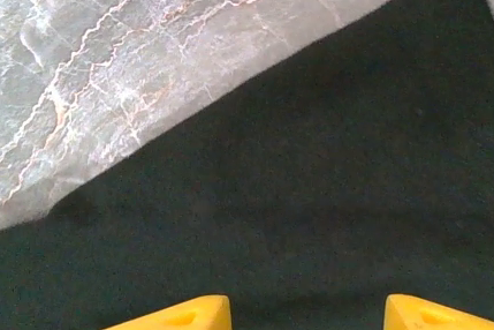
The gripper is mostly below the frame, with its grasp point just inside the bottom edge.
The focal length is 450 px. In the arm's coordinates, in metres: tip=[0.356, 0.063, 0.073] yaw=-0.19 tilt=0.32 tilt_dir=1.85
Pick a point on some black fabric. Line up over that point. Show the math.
Black fabric: at (379, 166)
Where the gripper would land: (333, 224)
Gap right in the picture ≈ 0.015 m
Gap up in the picture ≈ 0.019 m
Picture right, in the arm's axes = (cos(yaw), sin(yaw)) = (cos(-0.19), sin(-0.19)) = (0.982, -0.189)
Picture up, in the arm's axes = (-sin(yaw), cos(yaw)) = (0.189, 0.982)
Move = gap right × picture right + gap up × picture up = 0.015 × (0.982, -0.189) + 0.019 × (0.189, 0.982) = (0.018, 0.016) m
Goal = tip + move = (0.356, 0.063) + (0.018, 0.016) = (0.374, 0.079) m
Length of the move = √(0.018² + 0.016²) = 0.024 m
Lined up already (within 0.02 m)? 0.024 ≥ 0.02, so no
